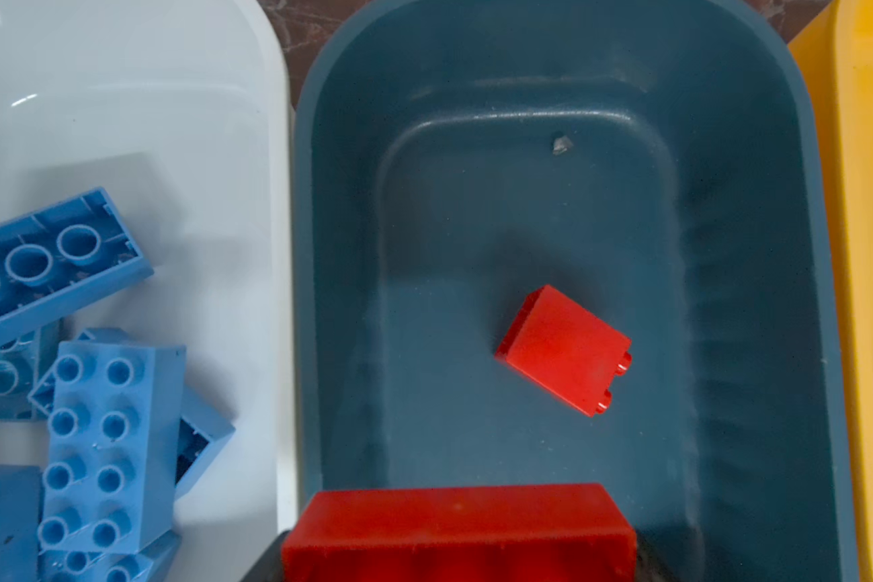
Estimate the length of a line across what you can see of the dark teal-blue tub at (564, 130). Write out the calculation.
Actual span ≈ 16.5 cm
Edges: (298, 354), (837, 334)
Apparent span = √((837 − 298)² + (354 − 334)²) = 539 px
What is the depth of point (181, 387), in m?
0.17
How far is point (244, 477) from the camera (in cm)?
19.0
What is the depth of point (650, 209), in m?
0.20
